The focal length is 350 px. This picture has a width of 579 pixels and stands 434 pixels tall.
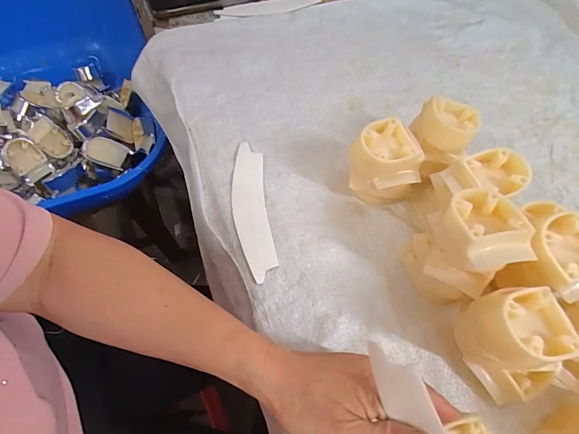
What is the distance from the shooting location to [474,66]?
510mm

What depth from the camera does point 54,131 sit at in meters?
0.506

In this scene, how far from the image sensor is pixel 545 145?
0.451 m

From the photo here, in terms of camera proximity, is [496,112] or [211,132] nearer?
[211,132]

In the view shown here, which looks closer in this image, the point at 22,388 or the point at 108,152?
the point at 22,388

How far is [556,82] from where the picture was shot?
0.510 metres

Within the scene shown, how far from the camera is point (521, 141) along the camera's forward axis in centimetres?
45.2

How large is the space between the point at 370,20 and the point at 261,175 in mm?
323

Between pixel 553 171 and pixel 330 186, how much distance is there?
0.859 feet

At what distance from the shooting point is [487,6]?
56.3 cm

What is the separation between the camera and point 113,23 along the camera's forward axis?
2.263 ft

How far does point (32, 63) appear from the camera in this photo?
72.1 cm

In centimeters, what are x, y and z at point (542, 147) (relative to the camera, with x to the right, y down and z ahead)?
(29.8, -8.3, 44.9)

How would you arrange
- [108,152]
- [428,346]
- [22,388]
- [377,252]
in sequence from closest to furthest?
1. [22,388]
2. [428,346]
3. [377,252]
4. [108,152]

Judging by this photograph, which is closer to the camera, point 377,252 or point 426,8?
point 377,252

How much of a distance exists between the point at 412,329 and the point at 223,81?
348mm

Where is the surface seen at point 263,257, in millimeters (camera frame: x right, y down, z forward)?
(-26, 39, 335)

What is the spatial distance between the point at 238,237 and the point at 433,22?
458 mm

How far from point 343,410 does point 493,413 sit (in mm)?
162

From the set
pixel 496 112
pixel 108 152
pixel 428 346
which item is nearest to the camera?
pixel 428 346

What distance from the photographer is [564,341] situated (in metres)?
0.245

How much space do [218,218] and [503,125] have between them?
1.217 ft

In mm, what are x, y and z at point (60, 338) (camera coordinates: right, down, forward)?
(-240, 127, 341)
